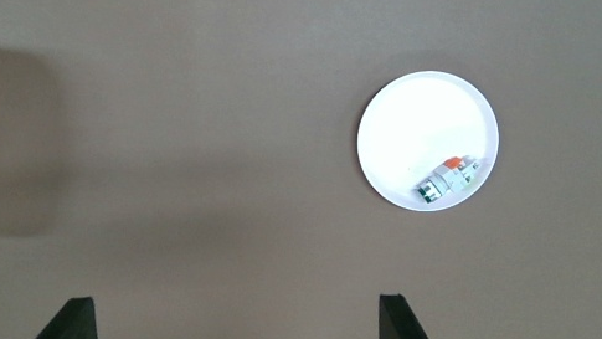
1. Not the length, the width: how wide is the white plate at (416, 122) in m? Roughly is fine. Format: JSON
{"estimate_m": 0.19}
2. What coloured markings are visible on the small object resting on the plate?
The small object has an orange patch and some green areas on its pale body.
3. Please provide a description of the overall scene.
A round white plate lies on a plain grey-brown surface, with a small pale object bearing orange and green parts near its lower right edge. The tips of two dark gripper fingers appear along the bottom of the view, and a soft shadow falls across the left side. The remainder of the surface is empty.
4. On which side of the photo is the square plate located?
The plate is on the right side of the photo, but it is round rather than square.
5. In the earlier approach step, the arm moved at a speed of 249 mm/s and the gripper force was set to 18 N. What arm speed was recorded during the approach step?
The recorded arm speed was 249 mm/s.
